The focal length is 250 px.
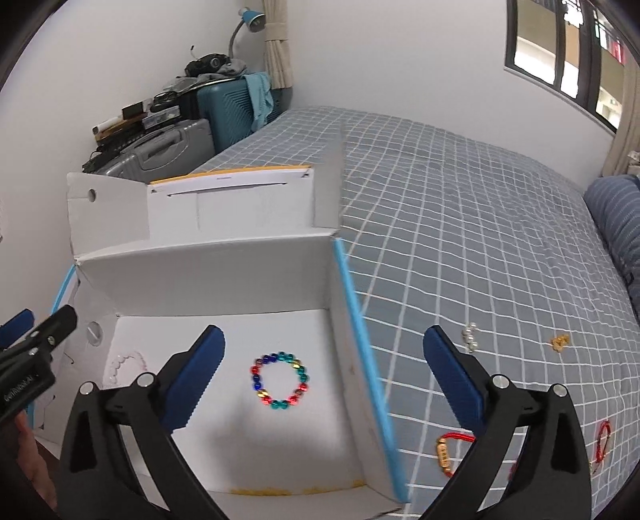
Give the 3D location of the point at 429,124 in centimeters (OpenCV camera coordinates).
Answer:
(45.5, -60.2, 90.3)

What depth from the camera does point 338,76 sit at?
897 mm

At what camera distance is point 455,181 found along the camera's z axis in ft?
2.121

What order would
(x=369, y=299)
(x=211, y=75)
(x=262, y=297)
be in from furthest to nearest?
(x=211, y=75) > (x=369, y=299) > (x=262, y=297)

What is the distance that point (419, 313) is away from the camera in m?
0.310

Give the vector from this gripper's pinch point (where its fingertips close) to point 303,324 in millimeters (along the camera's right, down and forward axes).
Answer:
(-31, 42, 167)

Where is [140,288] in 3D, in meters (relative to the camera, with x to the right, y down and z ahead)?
(-0.231, 0.034, 0.239)

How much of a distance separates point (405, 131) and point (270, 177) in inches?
26.90

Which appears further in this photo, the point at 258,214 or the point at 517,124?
the point at 517,124

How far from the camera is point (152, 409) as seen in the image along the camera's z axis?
0.049 meters

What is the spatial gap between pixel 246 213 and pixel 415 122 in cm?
87.0

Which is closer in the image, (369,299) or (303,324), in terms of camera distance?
(303,324)

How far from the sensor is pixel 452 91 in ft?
2.500

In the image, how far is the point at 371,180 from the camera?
0.610m

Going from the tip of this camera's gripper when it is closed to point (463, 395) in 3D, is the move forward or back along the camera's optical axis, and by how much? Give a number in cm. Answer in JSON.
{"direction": "back", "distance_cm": 6.0}

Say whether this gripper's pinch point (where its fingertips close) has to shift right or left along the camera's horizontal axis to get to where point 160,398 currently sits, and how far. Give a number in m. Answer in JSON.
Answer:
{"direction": "left", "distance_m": 0.054}

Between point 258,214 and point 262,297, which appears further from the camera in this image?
point 258,214

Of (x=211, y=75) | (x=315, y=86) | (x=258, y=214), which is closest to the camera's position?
(x=258, y=214)

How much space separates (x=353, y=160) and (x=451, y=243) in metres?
0.409

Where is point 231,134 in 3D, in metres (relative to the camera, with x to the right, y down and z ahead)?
(-0.366, -0.483, 0.805)

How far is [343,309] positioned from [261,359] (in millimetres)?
120

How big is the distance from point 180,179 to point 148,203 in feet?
0.287

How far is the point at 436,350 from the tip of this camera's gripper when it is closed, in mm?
58

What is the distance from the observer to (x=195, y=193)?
40.9 centimetres

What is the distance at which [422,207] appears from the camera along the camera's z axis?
0.526m

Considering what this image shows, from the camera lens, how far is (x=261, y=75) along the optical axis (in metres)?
0.815

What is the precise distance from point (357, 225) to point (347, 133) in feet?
1.814
